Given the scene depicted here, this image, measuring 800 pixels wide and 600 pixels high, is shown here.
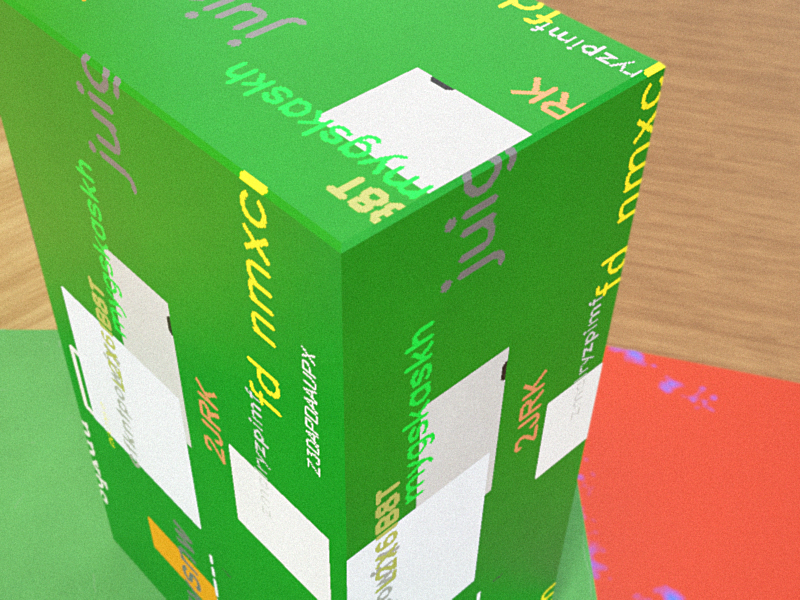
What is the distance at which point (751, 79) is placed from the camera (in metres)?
2.253

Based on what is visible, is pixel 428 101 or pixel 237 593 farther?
pixel 237 593

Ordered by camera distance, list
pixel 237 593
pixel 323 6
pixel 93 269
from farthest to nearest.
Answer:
pixel 237 593 → pixel 93 269 → pixel 323 6

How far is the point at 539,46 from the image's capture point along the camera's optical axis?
17.1 centimetres

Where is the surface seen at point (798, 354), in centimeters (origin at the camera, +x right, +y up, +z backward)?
(60.5, -8.3, -168.9)

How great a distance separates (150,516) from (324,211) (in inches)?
5.64

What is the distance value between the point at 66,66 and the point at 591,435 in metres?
0.515

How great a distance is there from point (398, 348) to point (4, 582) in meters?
0.181

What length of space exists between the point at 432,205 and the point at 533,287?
38 millimetres

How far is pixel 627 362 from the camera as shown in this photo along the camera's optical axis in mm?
691

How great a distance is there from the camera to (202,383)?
19.3 cm

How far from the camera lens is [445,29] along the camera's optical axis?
174 mm

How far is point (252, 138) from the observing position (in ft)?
0.498

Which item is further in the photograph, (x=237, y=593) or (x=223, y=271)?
(x=237, y=593)

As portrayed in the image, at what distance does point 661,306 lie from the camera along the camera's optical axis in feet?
5.773

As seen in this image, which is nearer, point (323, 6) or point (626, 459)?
point (323, 6)

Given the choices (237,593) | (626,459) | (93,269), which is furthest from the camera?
(626,459)

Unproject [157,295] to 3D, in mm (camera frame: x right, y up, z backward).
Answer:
(-41, 1, -189)

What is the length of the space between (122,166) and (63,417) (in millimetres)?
176

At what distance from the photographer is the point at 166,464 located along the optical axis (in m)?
0.231

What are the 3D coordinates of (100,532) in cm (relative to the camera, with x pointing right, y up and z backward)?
(-8.1, -6.3, -30.2)

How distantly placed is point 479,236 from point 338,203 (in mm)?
24

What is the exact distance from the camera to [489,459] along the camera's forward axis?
200 mm
